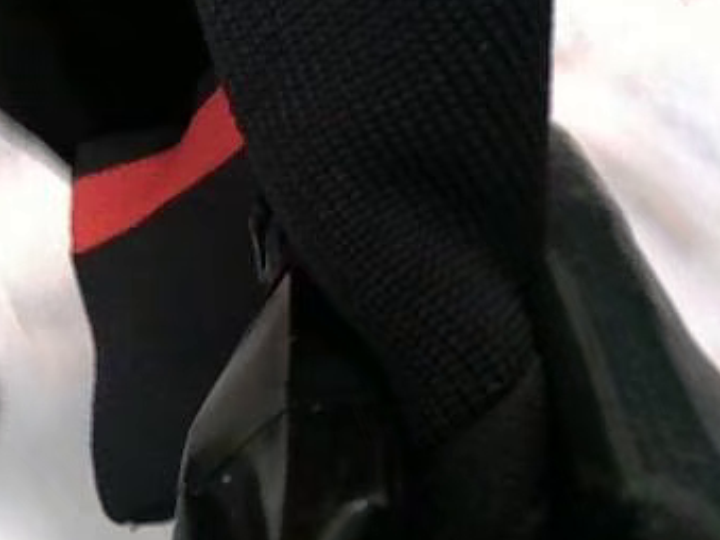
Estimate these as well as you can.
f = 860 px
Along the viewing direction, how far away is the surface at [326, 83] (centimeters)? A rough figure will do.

6 cm

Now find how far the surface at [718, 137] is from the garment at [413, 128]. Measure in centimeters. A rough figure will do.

86 cm

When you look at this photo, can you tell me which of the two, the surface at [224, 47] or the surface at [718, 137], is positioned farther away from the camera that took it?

The surface at [718, 137]

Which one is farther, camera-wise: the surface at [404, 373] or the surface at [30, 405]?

The surface at [30, 405]

